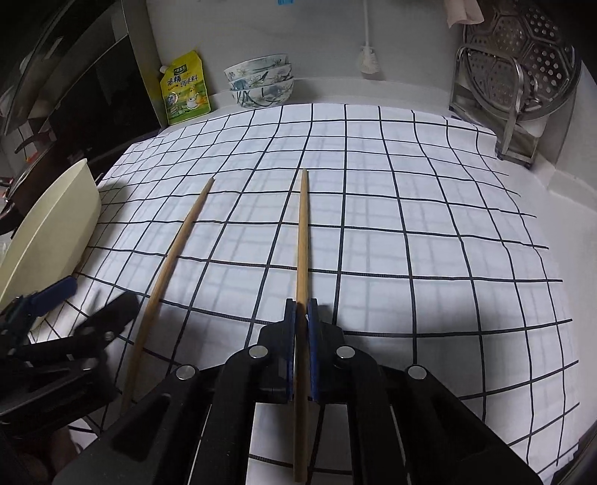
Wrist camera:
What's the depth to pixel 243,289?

5.6 in.

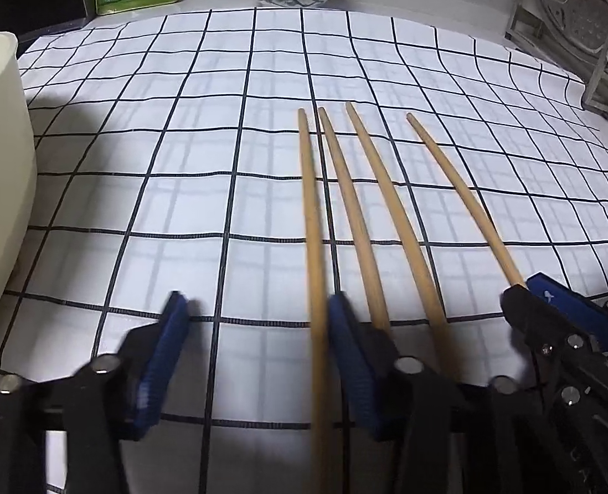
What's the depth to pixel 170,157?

6.7 in.

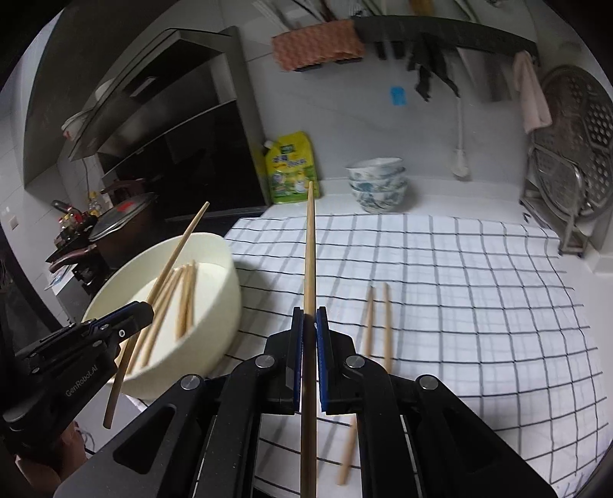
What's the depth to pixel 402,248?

13.9 in.

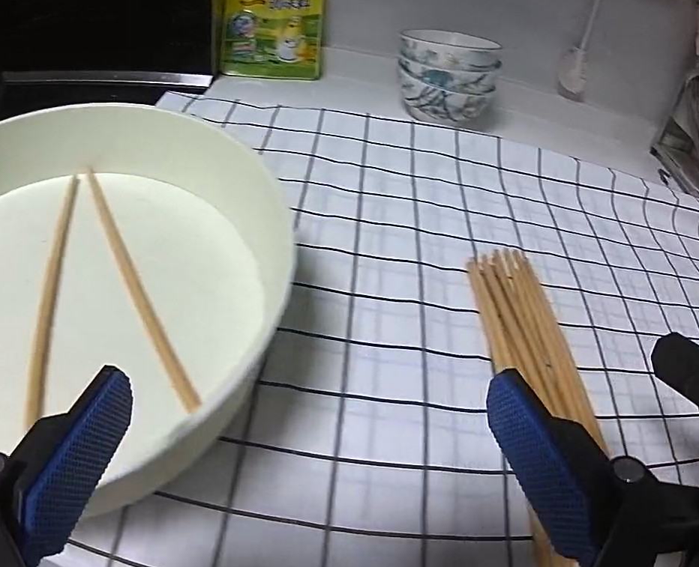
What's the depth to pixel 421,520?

8.1 in.

